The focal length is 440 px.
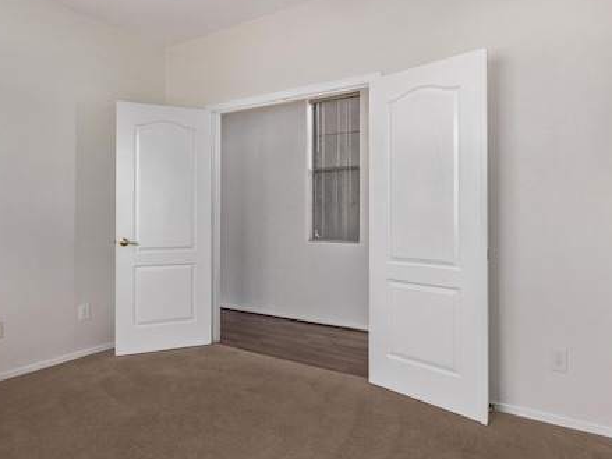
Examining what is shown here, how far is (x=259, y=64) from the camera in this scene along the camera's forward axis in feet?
11.9

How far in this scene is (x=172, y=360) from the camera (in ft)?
11.4

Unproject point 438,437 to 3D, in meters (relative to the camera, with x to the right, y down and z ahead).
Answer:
(0.67, 1.05, 2.31)

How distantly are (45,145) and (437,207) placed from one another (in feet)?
9.50

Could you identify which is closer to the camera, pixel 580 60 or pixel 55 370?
pixel 580 60

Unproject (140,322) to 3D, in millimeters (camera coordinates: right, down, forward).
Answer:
(-1365, 763, 3639)

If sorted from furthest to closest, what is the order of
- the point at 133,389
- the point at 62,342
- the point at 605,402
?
the point at 62,342 > the point at 133,389 > the point at 605,402

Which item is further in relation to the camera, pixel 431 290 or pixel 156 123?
pixel 156 123

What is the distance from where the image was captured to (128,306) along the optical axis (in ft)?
11.8

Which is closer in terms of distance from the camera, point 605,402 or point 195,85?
point 605,402

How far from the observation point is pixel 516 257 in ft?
8.48

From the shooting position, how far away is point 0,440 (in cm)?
225

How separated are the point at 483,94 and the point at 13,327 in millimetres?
3484

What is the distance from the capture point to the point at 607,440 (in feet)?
7.60

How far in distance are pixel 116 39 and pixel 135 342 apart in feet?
8.55

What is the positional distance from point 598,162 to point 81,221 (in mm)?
3608

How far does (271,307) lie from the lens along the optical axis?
5.23m

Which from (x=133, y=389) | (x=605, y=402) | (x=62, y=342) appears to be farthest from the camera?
(x=62, y=342)

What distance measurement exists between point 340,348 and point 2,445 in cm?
249

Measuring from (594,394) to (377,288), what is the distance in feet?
4.24

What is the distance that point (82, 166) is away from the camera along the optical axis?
3571 millimetres

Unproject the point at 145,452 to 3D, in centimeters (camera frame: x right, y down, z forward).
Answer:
(-77, 106, 215)

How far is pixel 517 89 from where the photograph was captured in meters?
2.55
